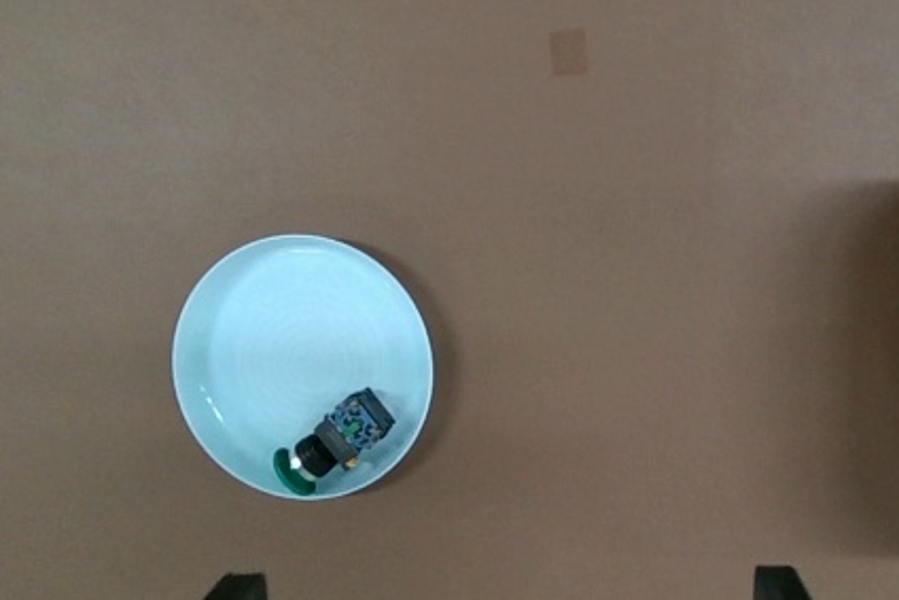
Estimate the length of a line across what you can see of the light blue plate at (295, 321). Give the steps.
Physical span ≈ 18.2 cm
Edges: (172, 367), (431, 367)
Span in the image = 431 − 172 = 259 px
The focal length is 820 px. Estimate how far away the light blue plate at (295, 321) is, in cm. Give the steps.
Depth = focal length × physical span / span in the image = 820 × 18.2 / 259 = 57.6 cm
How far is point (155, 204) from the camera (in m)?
0.578
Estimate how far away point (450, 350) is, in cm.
57.0
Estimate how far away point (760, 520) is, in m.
0.563
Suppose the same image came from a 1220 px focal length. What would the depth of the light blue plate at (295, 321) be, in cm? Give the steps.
Depth = focal length × physical span / span in the image = 1220 × 18.2 / 259 = 85.7 cm
